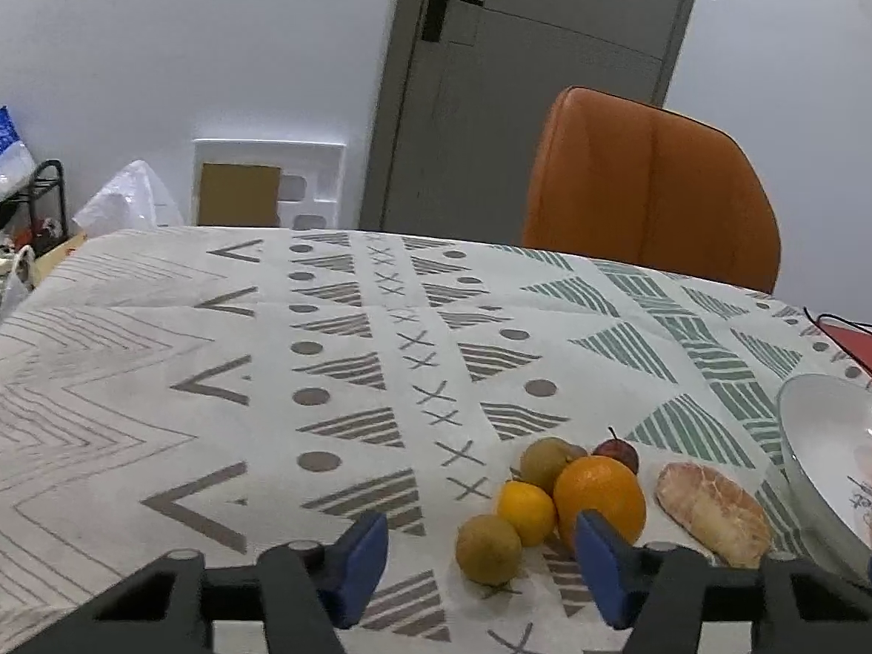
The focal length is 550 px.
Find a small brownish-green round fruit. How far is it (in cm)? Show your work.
Position in the image: (488, 543)
Edge pixels: (483, 583), (494, 515)
Apparent size = √((494 − 483)² + (583 − 515)²) = 69 px
Real size ≈ 2.6 cm
Depth = focal length × real size ÷ apparent size = 550 × 2.6 ÷ 69 = 20.7 cm
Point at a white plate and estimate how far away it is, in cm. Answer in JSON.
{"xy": [833, 425], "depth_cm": 33.4}
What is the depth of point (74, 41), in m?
1.019
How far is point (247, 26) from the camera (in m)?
1.183
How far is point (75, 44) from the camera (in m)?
1.025
